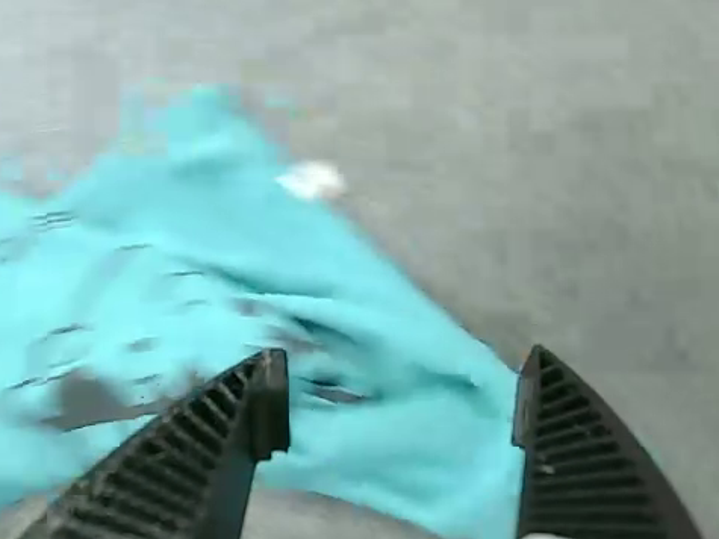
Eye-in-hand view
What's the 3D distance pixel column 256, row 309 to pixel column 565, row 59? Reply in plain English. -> Roughly 17 cm.
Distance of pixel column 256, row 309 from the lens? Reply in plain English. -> 28 cm, roughly.
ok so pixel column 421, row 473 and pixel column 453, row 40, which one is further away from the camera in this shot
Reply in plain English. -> I think pixel column 453, row 40.
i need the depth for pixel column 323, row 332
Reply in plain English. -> Close to 27 cm.
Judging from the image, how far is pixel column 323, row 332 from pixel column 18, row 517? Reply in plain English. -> It's about 14 cm.
